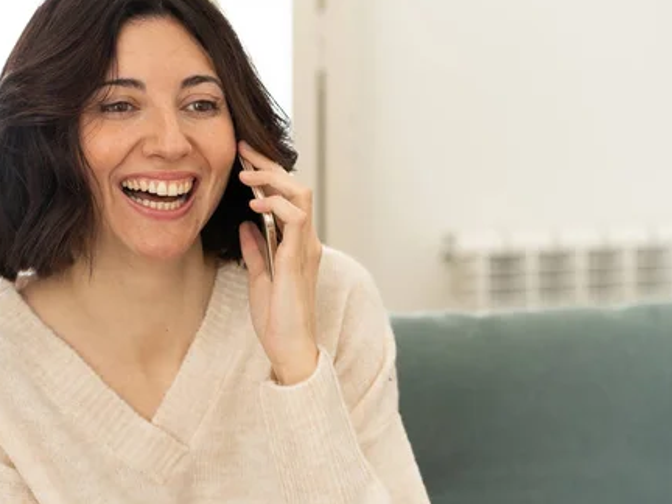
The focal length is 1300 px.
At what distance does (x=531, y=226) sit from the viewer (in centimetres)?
308

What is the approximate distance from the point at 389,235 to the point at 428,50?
1.44 feet

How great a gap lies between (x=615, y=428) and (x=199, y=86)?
807 millimetres

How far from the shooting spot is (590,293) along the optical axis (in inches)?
121

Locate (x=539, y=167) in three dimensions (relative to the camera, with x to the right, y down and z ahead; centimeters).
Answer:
(48, -20, 306)

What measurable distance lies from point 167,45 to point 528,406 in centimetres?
77

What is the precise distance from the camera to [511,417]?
1.90m

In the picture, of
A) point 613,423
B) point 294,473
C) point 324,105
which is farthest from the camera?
point 324,105

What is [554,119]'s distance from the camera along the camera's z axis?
3.05m

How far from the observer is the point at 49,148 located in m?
1.48

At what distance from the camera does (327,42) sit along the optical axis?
286 centimetres

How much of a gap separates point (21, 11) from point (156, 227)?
1.53 m

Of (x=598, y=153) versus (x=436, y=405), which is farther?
(x=598, y=153)

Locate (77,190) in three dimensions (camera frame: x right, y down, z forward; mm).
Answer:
(-303, -72, 1512)

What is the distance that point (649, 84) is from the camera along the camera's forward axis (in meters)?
3.08

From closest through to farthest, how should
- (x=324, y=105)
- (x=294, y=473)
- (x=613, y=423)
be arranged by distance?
(x=294, y=473), (x=613, y=423), (x=324, y=105)

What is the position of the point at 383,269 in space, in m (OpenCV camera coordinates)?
(0.11, 0.04, 3.05)

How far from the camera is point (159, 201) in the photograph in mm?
1496

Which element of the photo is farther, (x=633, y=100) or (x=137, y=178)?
(x=633, y=100)

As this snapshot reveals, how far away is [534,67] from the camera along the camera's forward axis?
3.04 meters

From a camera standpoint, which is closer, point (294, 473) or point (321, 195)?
point (294, 473)

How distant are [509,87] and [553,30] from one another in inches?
6.7

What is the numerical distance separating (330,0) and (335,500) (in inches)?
64.2
